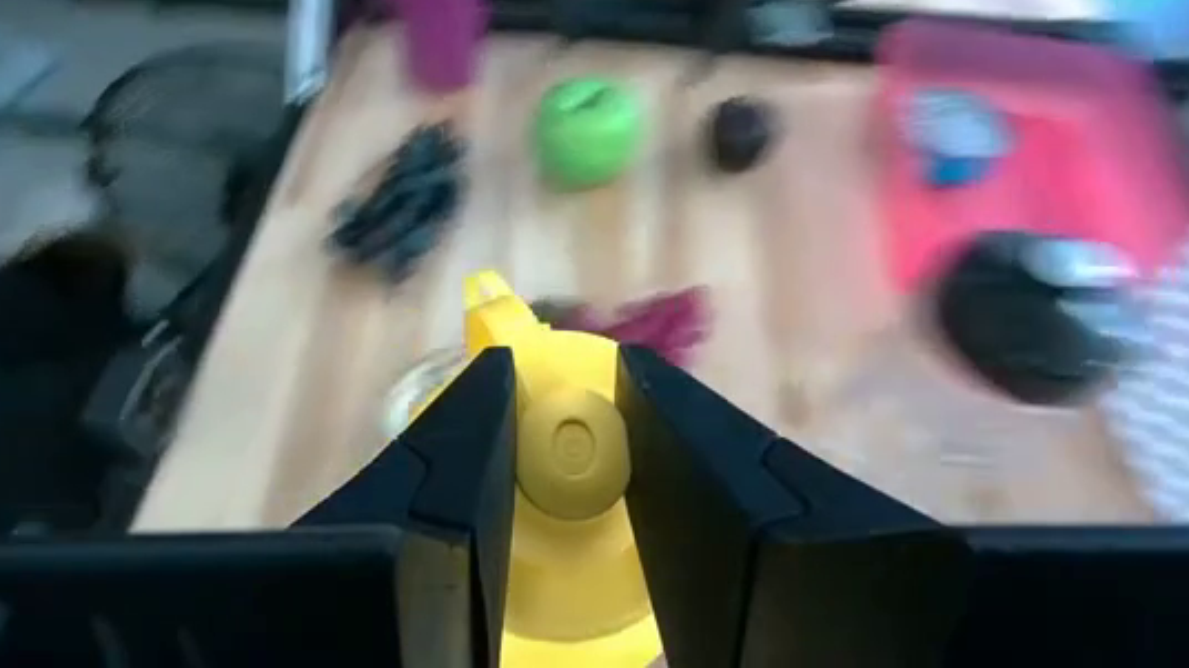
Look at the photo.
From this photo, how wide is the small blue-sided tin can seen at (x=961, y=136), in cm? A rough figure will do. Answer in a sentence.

The estimated width of the small blue-sided tin can seen at (x=961, y=136) is 8cm.

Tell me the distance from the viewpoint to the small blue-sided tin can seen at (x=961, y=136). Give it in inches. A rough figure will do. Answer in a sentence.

Looking through the camera, the small blue-sided tin can seen at (x=961, y=136) is about 22in away.

